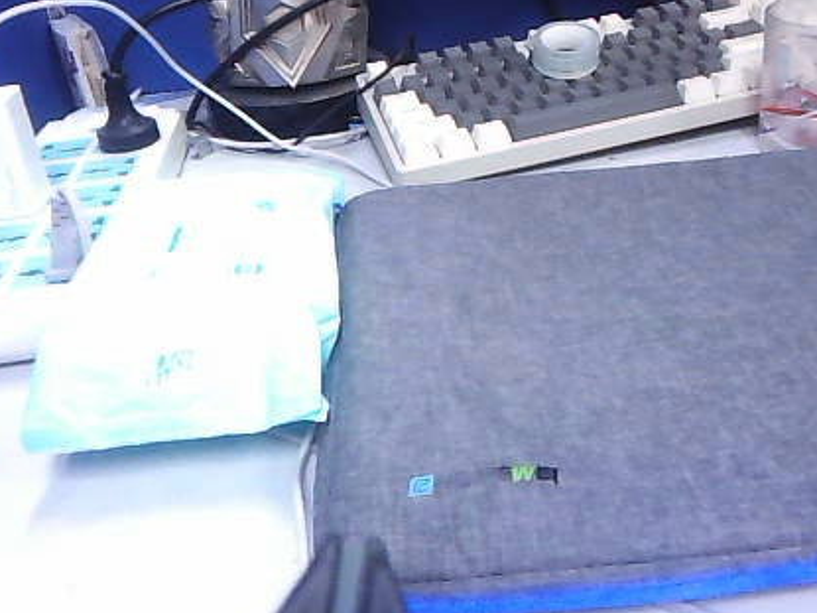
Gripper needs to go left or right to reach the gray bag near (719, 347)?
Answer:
right
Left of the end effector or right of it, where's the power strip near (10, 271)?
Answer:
left
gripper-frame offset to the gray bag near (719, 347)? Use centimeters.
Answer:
right: 11.9, down: 14.8, forward: 21.9
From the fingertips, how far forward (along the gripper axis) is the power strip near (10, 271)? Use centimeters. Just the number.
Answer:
30.3
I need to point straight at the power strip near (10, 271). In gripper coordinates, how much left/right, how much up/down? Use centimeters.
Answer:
left: 20.6, down: 17.1
